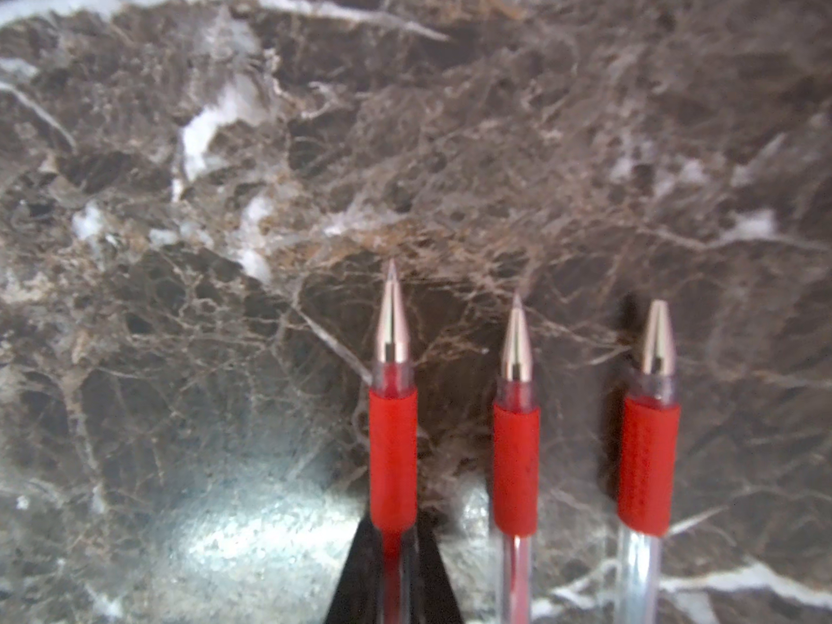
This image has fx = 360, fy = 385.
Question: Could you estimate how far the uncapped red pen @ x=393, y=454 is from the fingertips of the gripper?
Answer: 0.022 metres

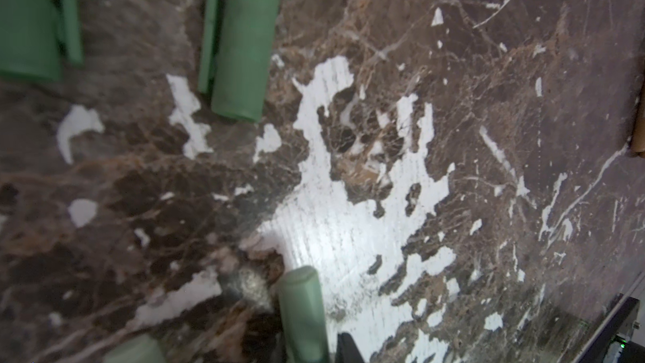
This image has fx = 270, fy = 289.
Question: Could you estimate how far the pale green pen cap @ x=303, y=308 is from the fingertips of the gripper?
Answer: 0.018 metres

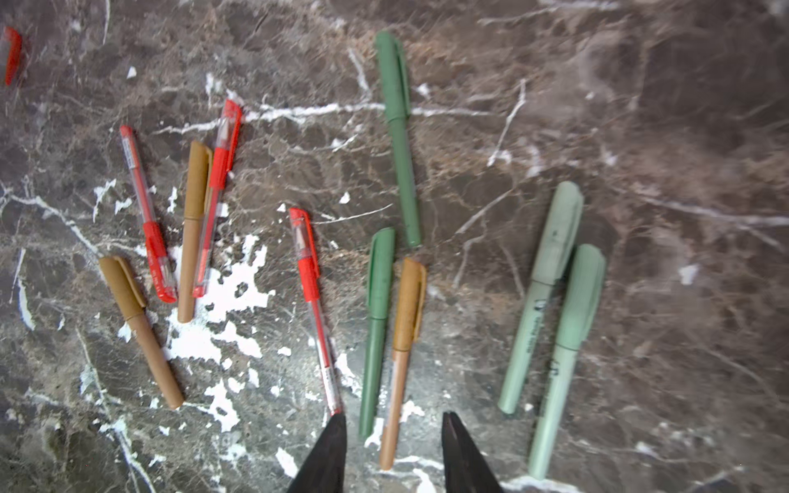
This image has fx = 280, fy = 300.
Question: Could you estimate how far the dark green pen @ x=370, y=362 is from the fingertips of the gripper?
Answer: 0.100 metres

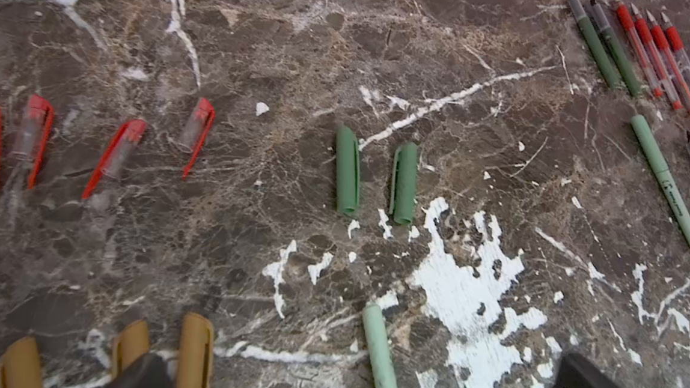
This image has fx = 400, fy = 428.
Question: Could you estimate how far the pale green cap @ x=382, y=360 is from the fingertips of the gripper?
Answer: 0.165 metres

